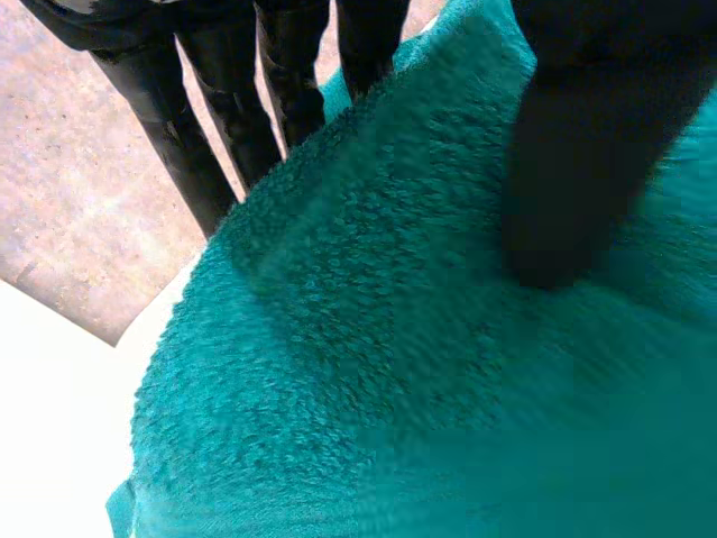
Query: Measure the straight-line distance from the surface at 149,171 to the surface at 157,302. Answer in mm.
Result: roughly 171 mm
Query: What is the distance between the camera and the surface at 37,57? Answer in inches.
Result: roughly 18.9 in
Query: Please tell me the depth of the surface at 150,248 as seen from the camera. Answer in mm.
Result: roughly 585 mm
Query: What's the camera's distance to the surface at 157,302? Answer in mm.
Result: roughly 585 mm
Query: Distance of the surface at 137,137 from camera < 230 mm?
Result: no
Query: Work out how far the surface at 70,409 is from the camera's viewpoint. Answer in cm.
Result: roughly 43.6 cm
